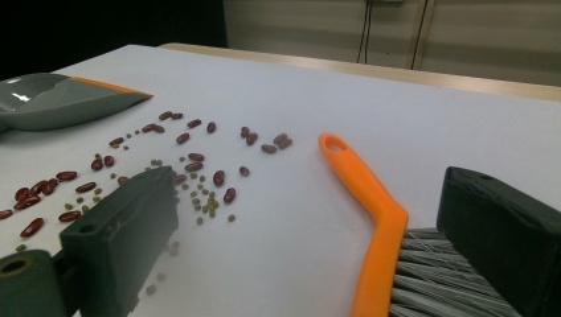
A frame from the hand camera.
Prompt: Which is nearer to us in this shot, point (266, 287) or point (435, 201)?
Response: point (266, 287)

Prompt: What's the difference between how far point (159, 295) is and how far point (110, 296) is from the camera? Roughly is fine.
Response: 98 mm

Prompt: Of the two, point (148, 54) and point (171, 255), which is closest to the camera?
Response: point (171, 255)

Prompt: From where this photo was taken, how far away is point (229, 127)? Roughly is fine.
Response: 301 mm

